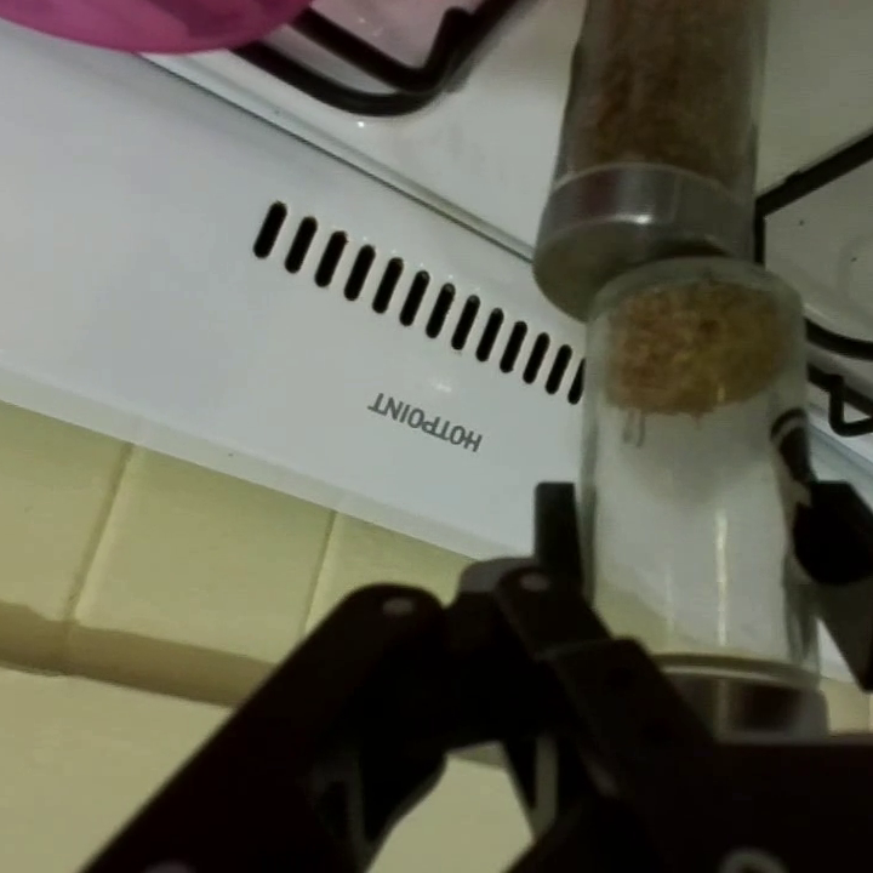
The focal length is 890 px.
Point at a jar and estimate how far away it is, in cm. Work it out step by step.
Position in the image: (650, 198)
Edge pixels: (559, 151), (753, 165)
Size in the image = √((753 - 559)² + (165 - 151)²) = 195 px
Real size ≈ 4.0 cm
Distance from the camera = focal length · real size / size in the image = 890 · 4.0 / 195 = 18.3 cm
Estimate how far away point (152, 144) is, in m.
0.268
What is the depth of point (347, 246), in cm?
29.9
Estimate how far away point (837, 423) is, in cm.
38.3
